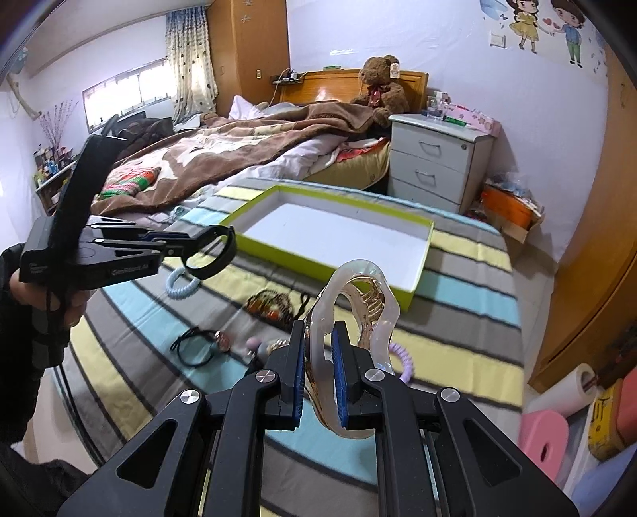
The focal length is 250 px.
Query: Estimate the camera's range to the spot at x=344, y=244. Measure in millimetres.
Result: That's 337 millimetres.
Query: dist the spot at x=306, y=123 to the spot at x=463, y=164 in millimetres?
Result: Estimated: 739 millimetres.
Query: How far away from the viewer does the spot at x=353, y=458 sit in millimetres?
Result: 147 millimetres or so.
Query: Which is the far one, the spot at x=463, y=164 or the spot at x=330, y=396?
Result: The spot at x=463, y=164 is farther.
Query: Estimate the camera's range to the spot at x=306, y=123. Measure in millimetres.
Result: 1038 millimetres.
